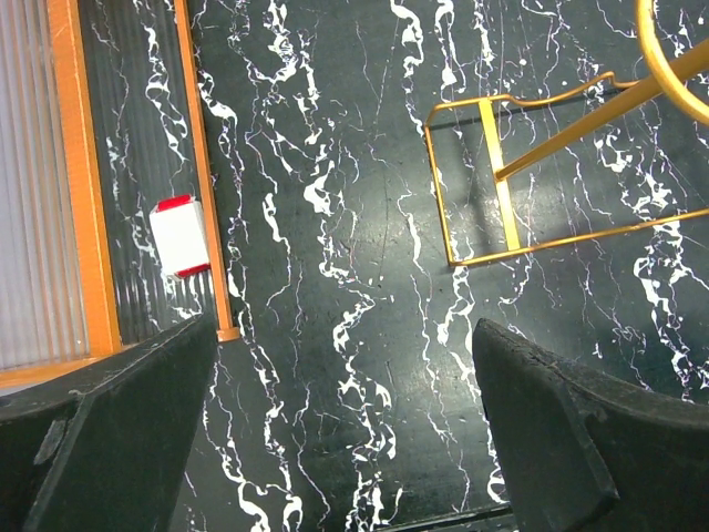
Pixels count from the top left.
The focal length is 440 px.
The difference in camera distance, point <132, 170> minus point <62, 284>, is 10.4cm.
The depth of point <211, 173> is 46.3cm.
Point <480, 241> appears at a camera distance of 45.2cm.
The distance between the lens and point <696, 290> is 44.1cm.
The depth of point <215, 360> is 45.9cm.
